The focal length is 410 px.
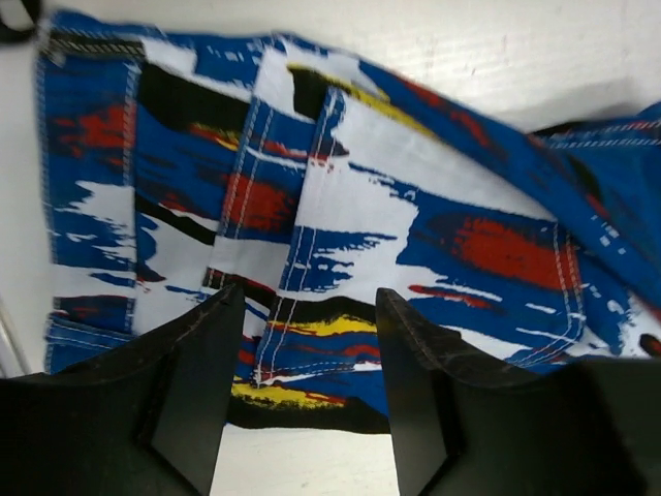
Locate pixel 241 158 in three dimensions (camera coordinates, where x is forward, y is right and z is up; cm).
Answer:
(18.6, -3.7, 4.3)

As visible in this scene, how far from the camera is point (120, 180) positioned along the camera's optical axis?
0.610ft

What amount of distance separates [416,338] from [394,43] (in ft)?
0.56

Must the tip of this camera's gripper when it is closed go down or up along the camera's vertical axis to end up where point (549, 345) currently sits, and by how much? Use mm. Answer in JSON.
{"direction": "down", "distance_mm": 33}

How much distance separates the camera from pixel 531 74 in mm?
220

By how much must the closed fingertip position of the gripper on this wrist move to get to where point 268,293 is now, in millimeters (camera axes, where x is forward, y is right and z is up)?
(57, -22, -5)

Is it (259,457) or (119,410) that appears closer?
(119,410)

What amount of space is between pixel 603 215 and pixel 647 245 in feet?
0.09

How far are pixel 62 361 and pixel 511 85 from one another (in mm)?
283

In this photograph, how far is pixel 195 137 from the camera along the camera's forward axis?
0.18 metres

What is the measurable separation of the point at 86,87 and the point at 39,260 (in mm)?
113

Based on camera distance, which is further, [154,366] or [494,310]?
[494,310]

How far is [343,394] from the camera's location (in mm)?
237

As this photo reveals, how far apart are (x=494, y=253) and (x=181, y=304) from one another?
164 millimetres

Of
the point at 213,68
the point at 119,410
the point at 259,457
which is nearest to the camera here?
the point at 119,410

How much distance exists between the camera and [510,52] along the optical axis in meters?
0.21

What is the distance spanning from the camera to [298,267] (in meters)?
0.20

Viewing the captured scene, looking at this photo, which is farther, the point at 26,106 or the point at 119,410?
the point at 26,106

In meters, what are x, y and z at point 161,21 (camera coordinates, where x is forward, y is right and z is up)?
(0.197, -0.079, 0.113)

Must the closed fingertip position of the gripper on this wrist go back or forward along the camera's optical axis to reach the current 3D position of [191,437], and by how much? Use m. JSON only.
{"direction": "back", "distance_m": 0.054}

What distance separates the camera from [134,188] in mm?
187

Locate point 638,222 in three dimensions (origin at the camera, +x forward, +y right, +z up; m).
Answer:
(0.187, 0.147, 0.014)

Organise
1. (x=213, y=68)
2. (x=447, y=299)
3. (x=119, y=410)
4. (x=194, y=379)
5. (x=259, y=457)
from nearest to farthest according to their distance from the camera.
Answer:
(x=119, y=410)
(x=194, y=379)
(x=213, y=68)
(x=447, y=299)
(x=259, y=457)

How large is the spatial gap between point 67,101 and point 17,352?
0.17 meters

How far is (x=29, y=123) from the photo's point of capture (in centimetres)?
20.7

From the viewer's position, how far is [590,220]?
185 mm

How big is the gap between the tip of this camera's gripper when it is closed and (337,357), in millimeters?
86
